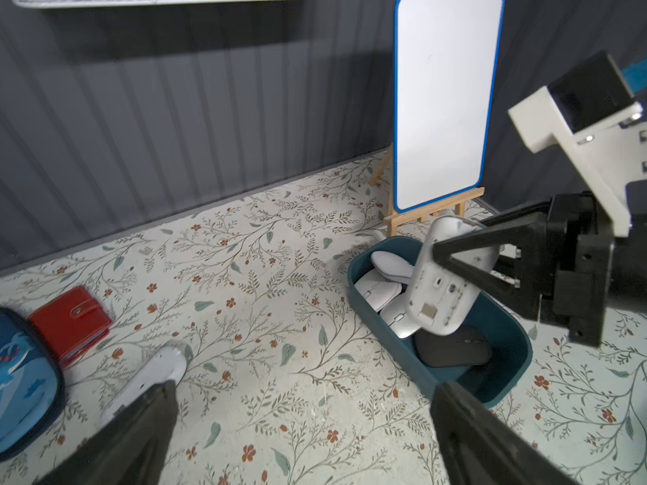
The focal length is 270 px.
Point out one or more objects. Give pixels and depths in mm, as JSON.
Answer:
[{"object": "storage box", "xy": [510, 331], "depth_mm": 406}, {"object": "mouse", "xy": [433, 310], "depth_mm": 258}]

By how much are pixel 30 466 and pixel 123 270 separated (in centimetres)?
26.3

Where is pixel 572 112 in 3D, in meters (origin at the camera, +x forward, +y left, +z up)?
(0.162, -0.136, 0.067)

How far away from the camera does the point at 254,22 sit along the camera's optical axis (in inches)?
18.10

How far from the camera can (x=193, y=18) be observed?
410 millimetres

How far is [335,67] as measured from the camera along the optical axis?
593mm

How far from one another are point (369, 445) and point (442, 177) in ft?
1.38

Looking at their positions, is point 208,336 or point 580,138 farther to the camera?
point 208,336

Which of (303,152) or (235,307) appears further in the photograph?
(303,152)

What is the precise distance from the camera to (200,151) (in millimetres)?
538

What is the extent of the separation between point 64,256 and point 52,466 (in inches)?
12.94

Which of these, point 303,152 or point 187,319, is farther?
point 303,152

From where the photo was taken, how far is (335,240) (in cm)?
56.2

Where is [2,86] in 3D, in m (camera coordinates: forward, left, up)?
(0.337, 0.444, 0.202)

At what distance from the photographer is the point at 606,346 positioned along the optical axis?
0.47 m

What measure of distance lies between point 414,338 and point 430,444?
4.95 inches

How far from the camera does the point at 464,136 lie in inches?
20.19

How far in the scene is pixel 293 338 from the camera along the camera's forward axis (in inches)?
16.51
